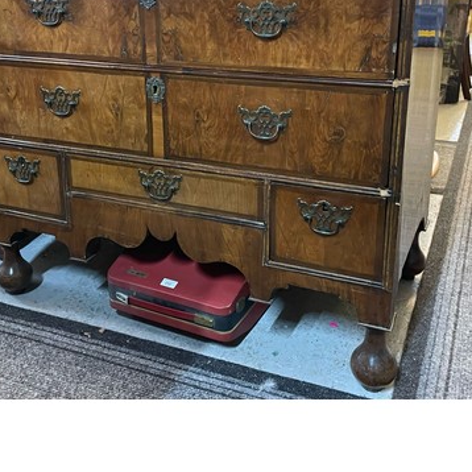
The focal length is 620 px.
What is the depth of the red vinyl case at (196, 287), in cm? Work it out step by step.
Endpoints: (109, 267), (264, 314)
Actual span ≈ 36.3 cm
Apparent span = √((264 − 109)² + (314 − 267)²) = 162 px
Depth = focal length × actual span / apparent span = 620 × 36.3 / 162 = 138.9 cm
